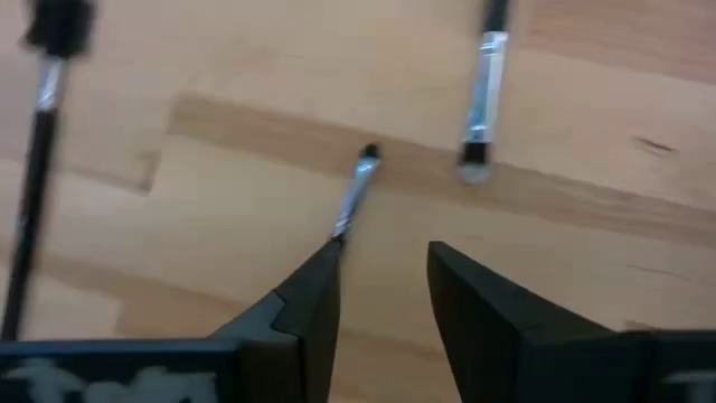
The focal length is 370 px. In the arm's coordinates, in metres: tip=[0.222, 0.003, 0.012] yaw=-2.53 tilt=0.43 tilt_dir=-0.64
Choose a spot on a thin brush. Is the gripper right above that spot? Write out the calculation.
Thin brush: at (355, 196)
Spot straight below the gripper: (395, 252)
Error right in the picture: about -0.016 m
Error up in the picture: about 0.021 m
Picture right, in the arm's axes = (cos(yaw), sin(yaw)) = (cos(-2.53), sin(-2.53)) = (-0.819, -0.574)
Picture up, in the arm's axes = (-sin(yaw), cos(yaw)) = (0.574, -0.819)
Move = error right * picture right + error up * picture up = -0.016 * (-0.819, -0.574) + 0.021 * (0.574, -0.819) = (0.025, -0.008) m
New position = tip + move = (0.222, 0.003) + (0.025, -0.008) = (0.247, -0.005) m
Length of the move = sqrt(0.025^2 + (-0.008)^2) = 0.026 m
Lined up (within 0.02 m)? 0.026 >= 0.02, so no
